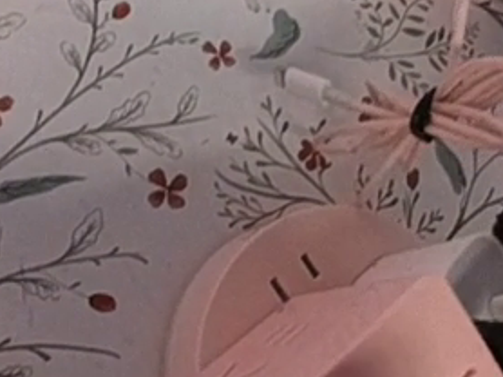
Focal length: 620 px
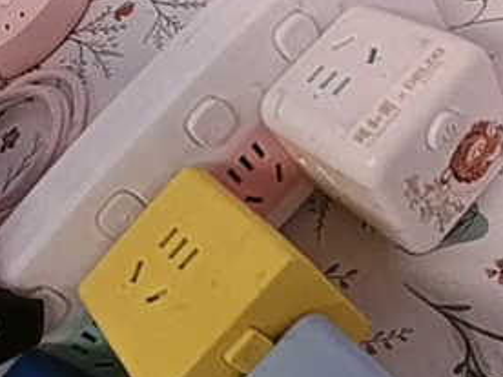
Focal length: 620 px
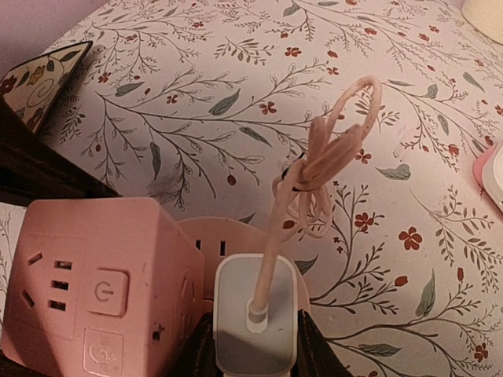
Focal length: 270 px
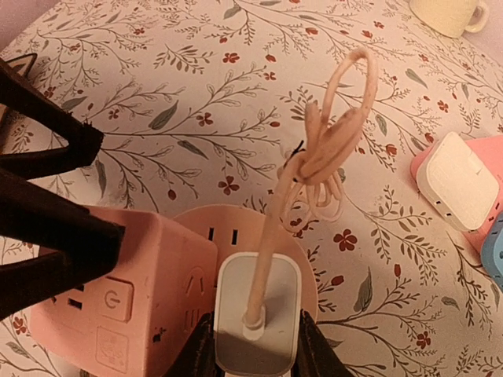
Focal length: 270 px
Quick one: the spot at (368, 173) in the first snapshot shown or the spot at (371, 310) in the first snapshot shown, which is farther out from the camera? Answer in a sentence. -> Between the spot at (371, 310) in the first snapshot shown and the spot at (368, 173) in the first snapshot shown, the object deeper in the scene is the spot at (368, 173) in the first snapshot shown.
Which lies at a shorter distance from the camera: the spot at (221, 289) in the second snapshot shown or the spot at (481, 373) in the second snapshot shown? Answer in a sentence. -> Between the spot at (481, 373) in the second snapshot shown and the spot at (221, 289) in the second snapshot shown, the nearer to the camera turns out to be the spot at (221, 289) in the second snapshot shown.
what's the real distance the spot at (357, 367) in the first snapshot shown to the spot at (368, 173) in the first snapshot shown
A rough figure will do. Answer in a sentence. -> The vector from the spot at (357, 367) in the first snapshot shown to the spot at (368, 173) in the first snapshot shown has a length of 13 cm.
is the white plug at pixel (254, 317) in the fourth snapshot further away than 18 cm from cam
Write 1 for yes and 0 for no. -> 0
